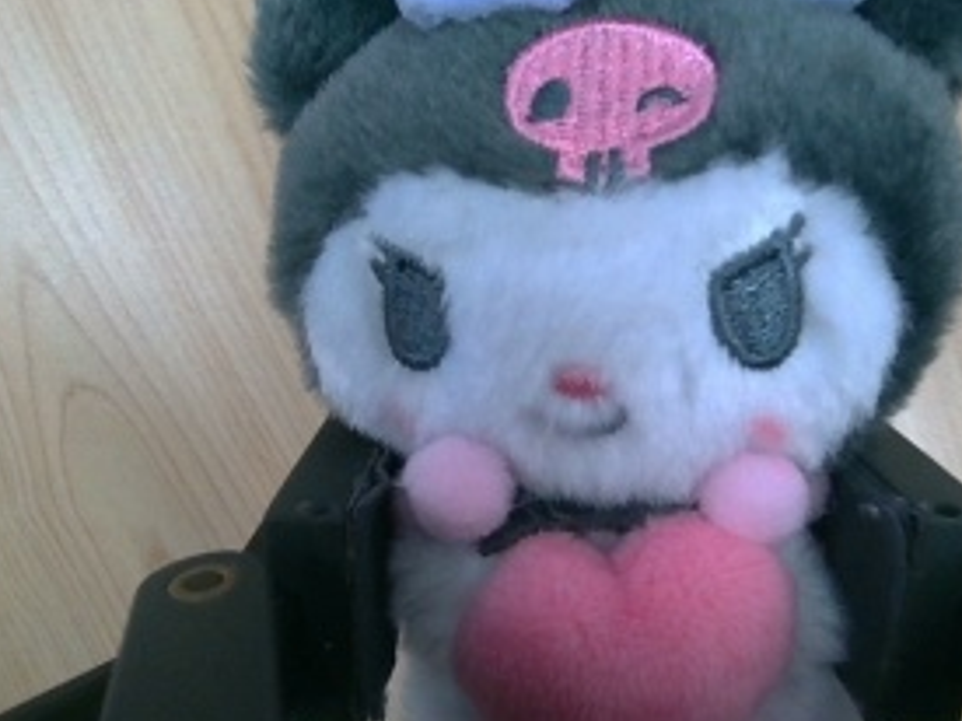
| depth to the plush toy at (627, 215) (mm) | 70 |
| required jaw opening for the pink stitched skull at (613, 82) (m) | 0.015 |
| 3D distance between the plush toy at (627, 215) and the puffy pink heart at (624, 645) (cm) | 4.0 |
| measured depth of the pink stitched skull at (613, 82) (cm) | 6.8 |
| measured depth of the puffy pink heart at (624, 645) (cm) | 7.1 |
